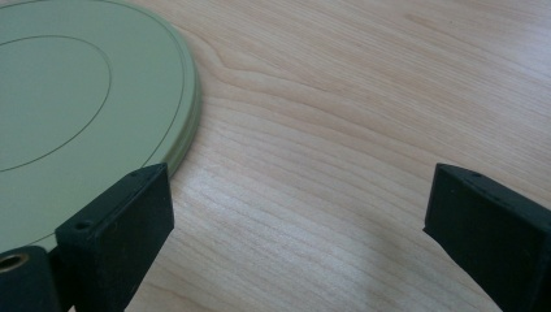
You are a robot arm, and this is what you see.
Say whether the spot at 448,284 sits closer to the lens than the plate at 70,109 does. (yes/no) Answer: Yes
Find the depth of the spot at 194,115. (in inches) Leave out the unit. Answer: 5.4
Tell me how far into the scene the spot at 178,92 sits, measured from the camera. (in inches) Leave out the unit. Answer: 5.4
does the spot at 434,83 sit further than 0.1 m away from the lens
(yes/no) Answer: Yes
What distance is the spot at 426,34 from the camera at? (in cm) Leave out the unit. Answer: 18.2
